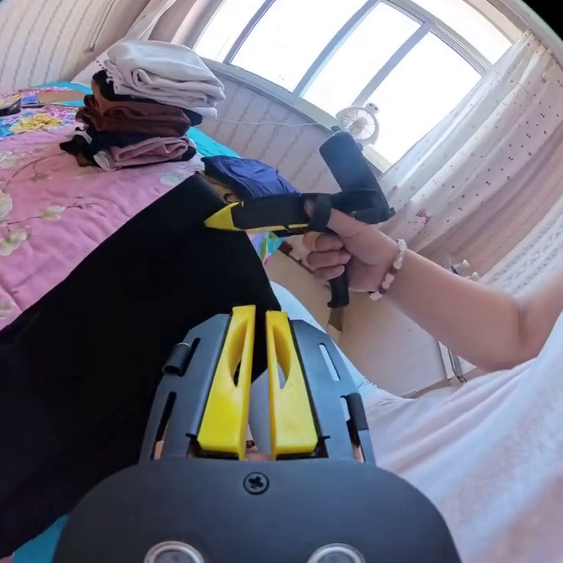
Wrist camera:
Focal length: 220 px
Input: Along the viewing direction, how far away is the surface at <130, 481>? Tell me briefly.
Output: 0.034 metres from the camera.
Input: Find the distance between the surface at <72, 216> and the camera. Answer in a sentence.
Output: The camera is 0.303 metres from the surface at <72, 216>.
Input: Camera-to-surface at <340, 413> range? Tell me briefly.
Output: Somewhere near 0.065 metres.
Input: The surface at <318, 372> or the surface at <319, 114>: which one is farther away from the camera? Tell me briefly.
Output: The surface at <319, 114>, I'd say.
